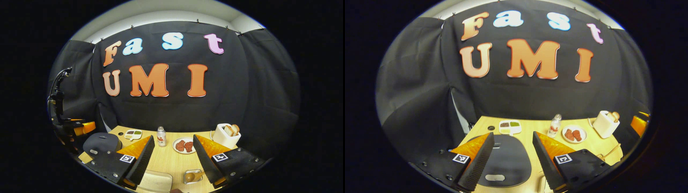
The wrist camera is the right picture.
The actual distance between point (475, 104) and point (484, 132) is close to 39.5 cm.
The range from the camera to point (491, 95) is 74.8 cm.
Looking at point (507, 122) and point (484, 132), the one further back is point (507, 122).
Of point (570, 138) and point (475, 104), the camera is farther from point (475, 104).
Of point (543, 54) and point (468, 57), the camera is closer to point (543, 54).
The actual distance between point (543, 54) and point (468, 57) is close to 58.0 cm.
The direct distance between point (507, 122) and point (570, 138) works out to 49.1 cm.
